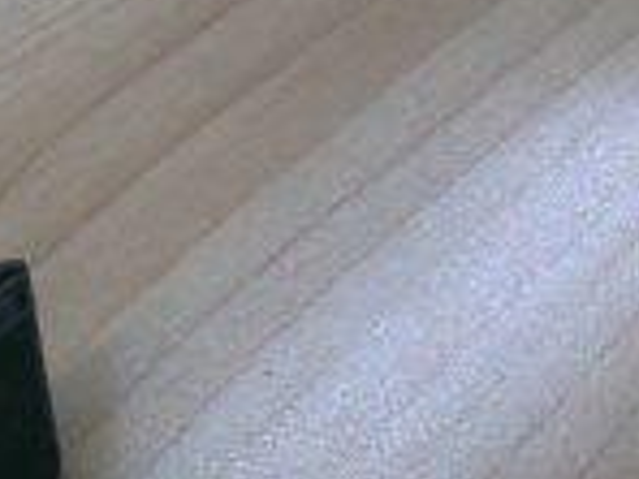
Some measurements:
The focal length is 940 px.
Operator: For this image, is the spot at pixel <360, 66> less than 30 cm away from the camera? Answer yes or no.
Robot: yes
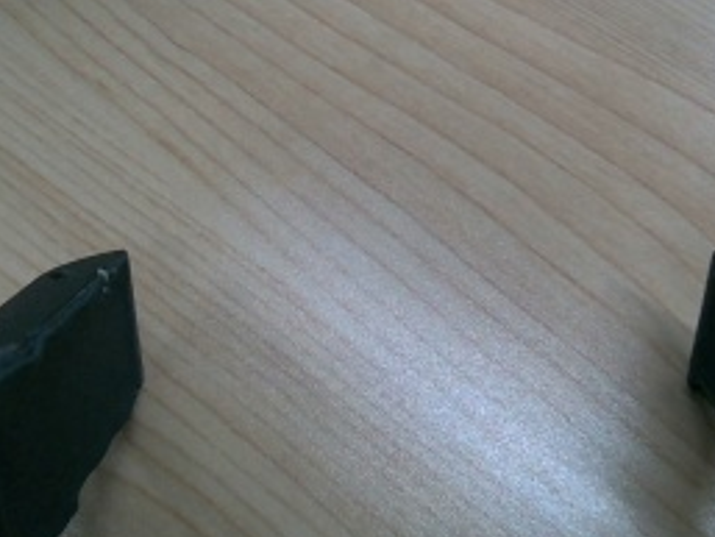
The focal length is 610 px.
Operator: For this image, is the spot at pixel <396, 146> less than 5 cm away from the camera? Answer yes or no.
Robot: no
